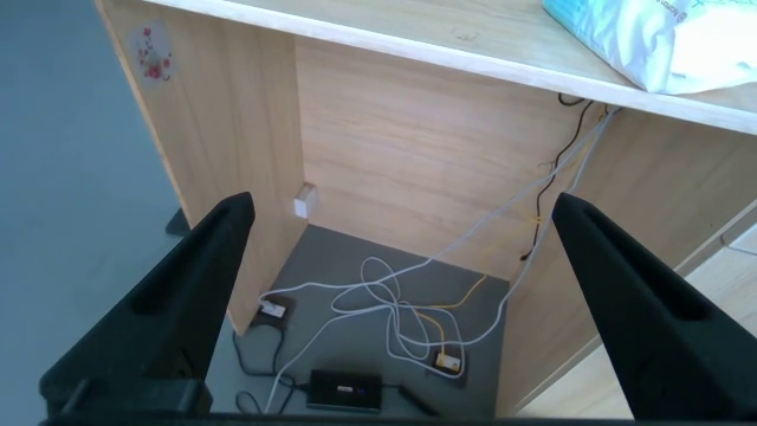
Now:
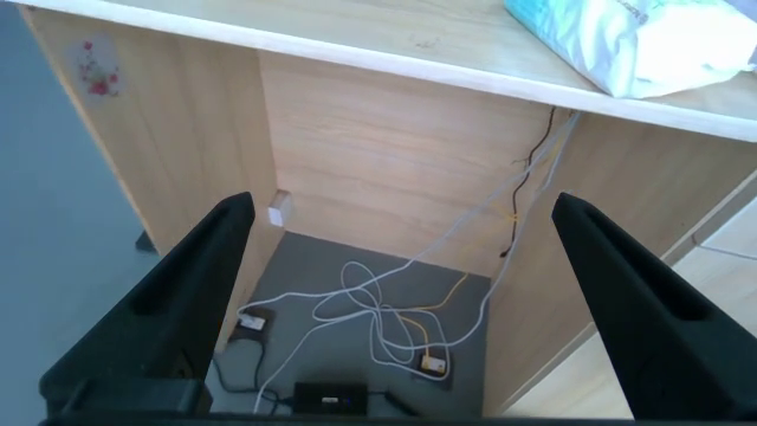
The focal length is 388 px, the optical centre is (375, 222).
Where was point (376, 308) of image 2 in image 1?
[394, 303]
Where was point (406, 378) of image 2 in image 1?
[420, 373]
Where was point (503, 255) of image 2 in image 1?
[523, 258]
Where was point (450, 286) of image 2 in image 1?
[468, 287]
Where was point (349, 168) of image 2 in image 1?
[375, 164]
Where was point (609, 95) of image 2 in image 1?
[643, 90]
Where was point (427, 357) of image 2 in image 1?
[442, 355]
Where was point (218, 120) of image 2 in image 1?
[254, 109]
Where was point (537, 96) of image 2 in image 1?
[572, 89]
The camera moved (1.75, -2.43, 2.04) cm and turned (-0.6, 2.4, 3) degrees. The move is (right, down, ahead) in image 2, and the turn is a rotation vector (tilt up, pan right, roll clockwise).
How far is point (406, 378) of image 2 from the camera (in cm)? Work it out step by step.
Same point in image 1: (420, 373)
Lens distortion: small
Corrected for the turn = (420, 373) rotated by (0.6, -2.4, -3) degrees = (411, 366)
Disparity in y = 366 - 378 = -12 px
Pixels from centre = 366 - 222 = 144 px
Depth = (focal length * move down - pixels from centre * move ahead) / disparity = (388 * (-2.43) - 144 * 2.04) / (-12) = (-942.84 - 293.76) / (-12) = -1236.6 / (-12) = 103.0 cm
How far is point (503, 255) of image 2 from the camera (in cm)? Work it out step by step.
Same point in image 1: (523, 258)
Lens distortion: small
Corrected for the turn = (523, 258) rotated by (0.6, -2.4, -3) degrees = (506, 246)
Disparity in y = 246 - 255 = -9 px, too small to triangulate
Depth by eye ~ 112.3 cm
